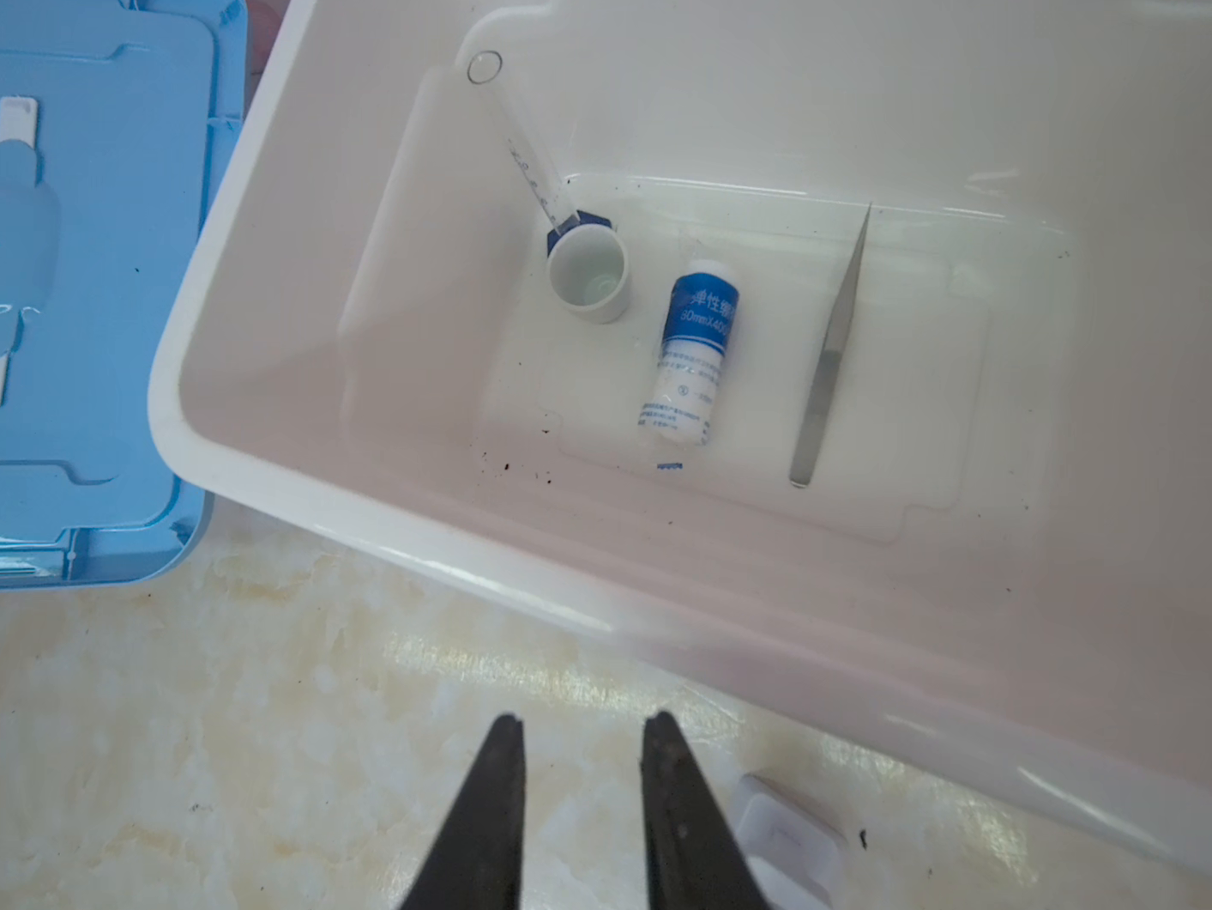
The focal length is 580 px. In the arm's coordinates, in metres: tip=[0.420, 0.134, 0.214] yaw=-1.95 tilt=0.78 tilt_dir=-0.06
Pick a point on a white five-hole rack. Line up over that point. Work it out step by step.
White five-hole rack: at (785, 829)
Going straight down, the gripper lands at: (696, 637)
Offset right in the image: about 0.034 m
Offset up in the image: about -0.071 m
Image right, in the arm's axes = (cos(yaw), sin(yaw)) = (cos(-1.95), sin(-1.95)) = (-0.370, -0.929)
Image up, in the arm's axes = (-sin(yaw), cos(yaw)) = (0.929, -0.370)
Move = offset right * image right + offset up * image up = 0.034 * (-0.370, -0.929) + (-0.071) * (0.929, -0.370) = (-0.079, -0.005) m
Goal = tip + move = (0.420, 0.134) + (-0.079, -0.005) = (0.341, 0.129) m
Length of the move = sqrt((-0.079)^2 + (-0.005)^2) = 0.079 m
Lined up before the move (within 0.02 m)? 0.079 >= 0.02, so no
